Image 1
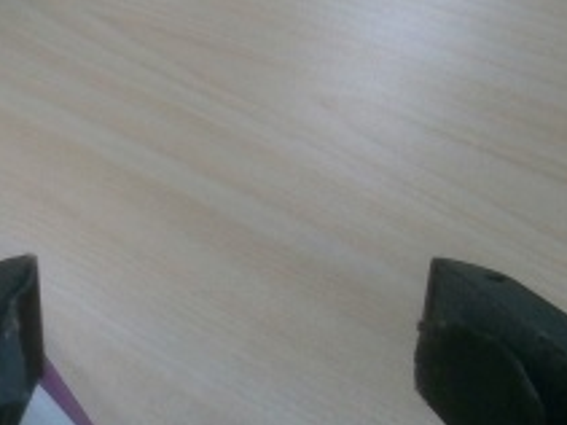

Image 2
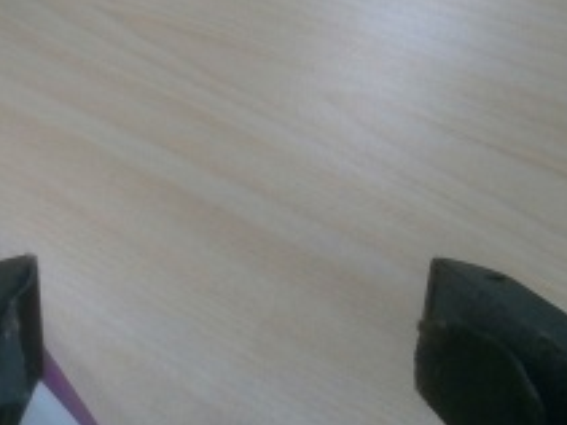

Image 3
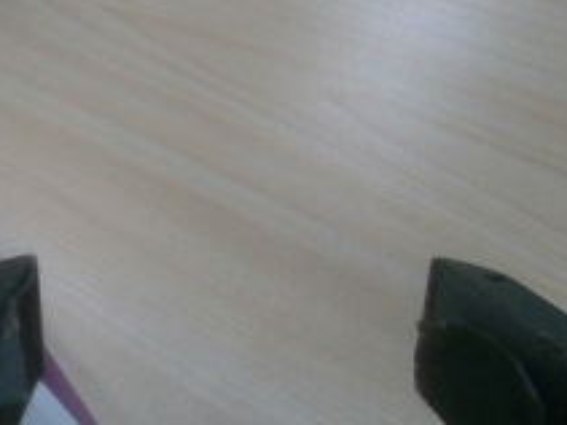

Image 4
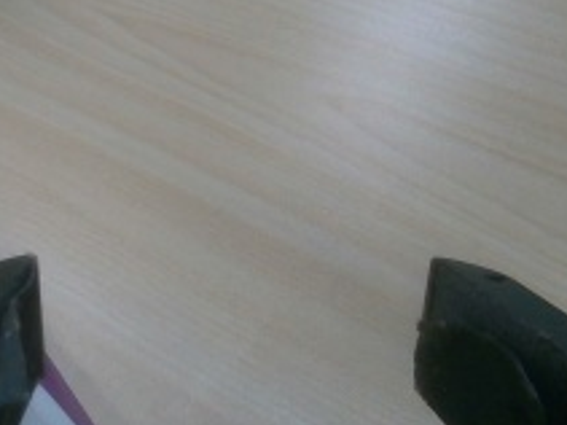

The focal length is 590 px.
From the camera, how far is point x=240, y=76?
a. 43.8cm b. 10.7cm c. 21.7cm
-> c
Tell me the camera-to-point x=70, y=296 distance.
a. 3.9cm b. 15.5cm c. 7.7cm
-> b
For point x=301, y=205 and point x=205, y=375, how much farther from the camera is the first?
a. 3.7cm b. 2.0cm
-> a
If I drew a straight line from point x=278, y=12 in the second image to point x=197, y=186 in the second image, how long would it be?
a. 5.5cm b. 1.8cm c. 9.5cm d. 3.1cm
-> c
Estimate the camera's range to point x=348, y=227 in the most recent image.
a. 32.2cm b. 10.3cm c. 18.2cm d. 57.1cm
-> c
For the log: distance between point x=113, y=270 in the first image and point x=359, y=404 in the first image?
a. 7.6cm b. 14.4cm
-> a
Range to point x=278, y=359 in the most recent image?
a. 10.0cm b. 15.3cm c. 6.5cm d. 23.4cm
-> b
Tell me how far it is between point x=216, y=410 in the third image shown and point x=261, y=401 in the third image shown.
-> 1.2cm
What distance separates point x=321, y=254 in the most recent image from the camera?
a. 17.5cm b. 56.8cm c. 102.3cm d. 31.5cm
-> a
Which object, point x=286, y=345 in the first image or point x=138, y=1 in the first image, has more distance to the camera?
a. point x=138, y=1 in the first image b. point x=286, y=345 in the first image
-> a
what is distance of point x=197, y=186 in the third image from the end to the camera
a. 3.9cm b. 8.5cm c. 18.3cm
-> c
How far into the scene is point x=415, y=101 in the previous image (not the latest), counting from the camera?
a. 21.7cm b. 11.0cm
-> a
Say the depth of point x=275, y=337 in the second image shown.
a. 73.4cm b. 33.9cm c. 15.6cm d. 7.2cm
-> c
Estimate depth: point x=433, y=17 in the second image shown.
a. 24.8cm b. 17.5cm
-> a
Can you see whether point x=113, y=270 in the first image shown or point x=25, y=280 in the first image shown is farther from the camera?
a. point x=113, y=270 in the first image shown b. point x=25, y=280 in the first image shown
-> a
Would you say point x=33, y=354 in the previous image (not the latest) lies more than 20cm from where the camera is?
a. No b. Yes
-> a
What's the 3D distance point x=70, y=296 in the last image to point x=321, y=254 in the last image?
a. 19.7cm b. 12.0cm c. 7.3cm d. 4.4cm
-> c
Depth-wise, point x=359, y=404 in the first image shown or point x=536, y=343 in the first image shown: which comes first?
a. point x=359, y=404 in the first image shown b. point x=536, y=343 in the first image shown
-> b
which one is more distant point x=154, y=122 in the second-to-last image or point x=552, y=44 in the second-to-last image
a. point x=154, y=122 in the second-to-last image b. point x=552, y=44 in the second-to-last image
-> b
